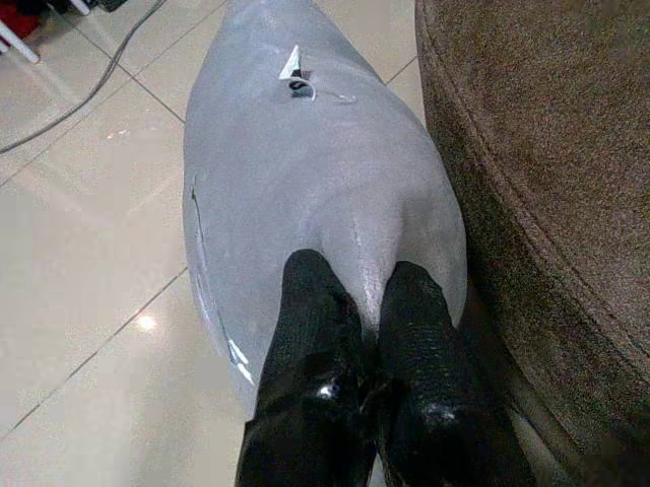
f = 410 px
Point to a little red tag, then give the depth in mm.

not in view

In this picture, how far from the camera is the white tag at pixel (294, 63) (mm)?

181

